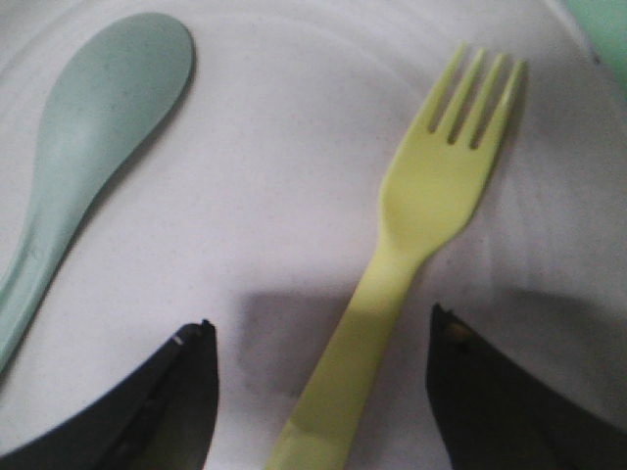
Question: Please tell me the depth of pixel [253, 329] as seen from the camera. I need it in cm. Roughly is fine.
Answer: 14 cm

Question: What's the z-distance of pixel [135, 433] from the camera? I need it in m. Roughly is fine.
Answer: 0.07 m

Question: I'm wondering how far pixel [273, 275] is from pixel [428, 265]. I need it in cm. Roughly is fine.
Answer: 5 cm

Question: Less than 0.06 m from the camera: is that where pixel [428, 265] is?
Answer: nope

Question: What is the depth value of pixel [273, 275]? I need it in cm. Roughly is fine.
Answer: 14 cm

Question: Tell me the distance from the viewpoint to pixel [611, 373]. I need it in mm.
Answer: 110 mm

